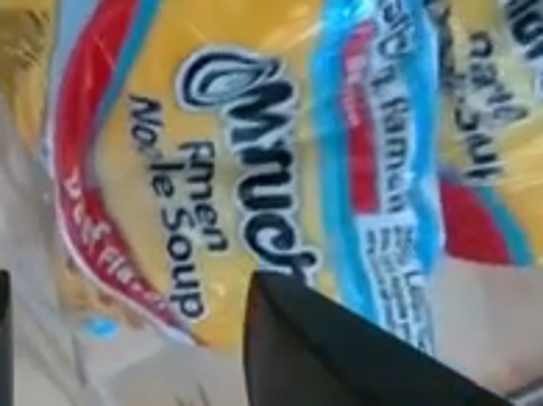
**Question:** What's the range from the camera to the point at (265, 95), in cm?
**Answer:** Approx. 18.1 centimetres

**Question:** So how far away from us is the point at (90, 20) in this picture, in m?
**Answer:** Approx. 0.185 metres

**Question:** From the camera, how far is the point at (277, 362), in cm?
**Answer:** Approx. 9.4 centimetres

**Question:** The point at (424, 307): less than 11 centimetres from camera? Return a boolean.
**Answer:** False

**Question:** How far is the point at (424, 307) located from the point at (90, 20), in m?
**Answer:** Approx. 0.098 metres

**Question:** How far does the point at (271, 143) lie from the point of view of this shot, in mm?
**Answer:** Approx. 189 millimetres

